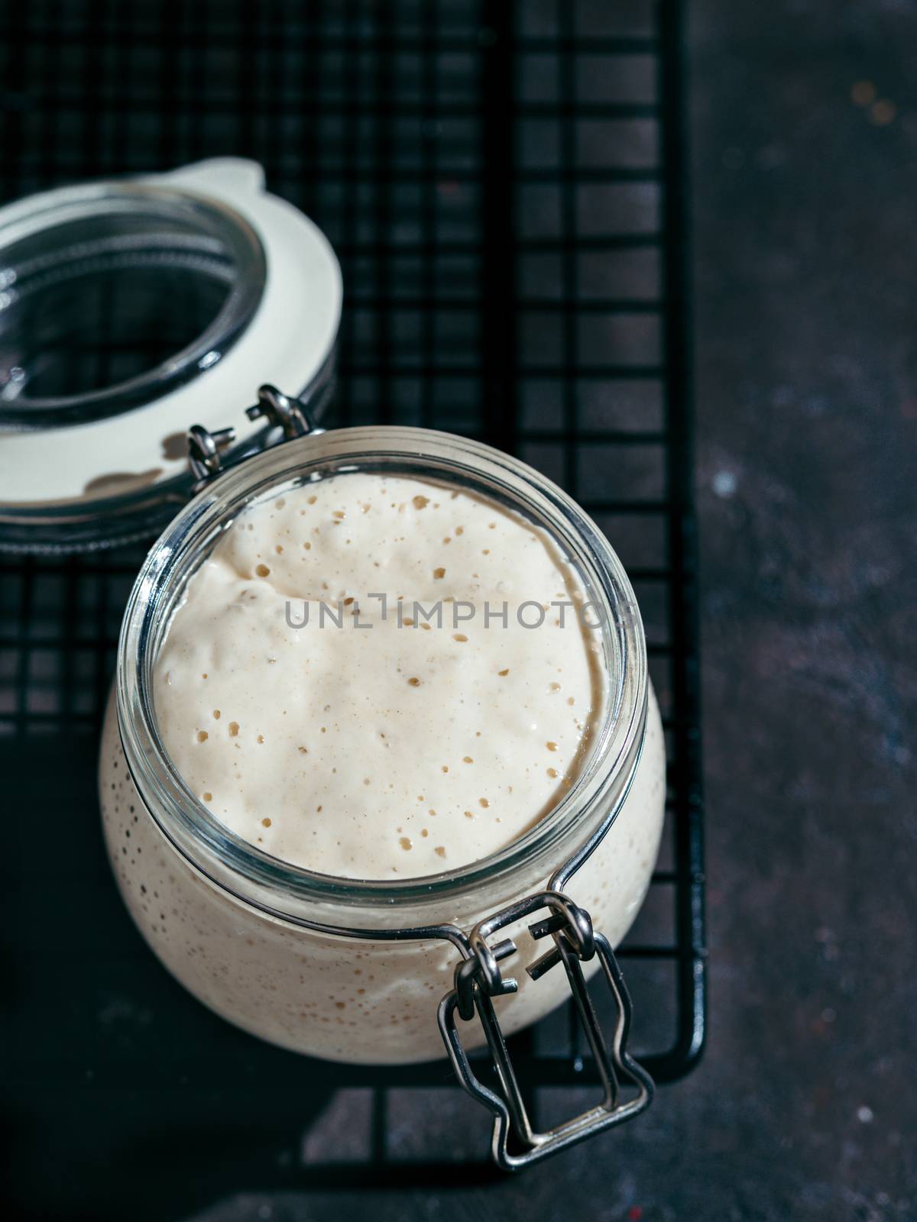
Seen from the camera, the metal clasp seen at (493,984) lies at a depth of 33.3 centimeters.
The picture puts the glass jar seen at (378,926) at a depth of 33.9 centimeters.
Seen from the camera, the jar rim seen at (344,891) lies at a depth of 33.4 centimeters.
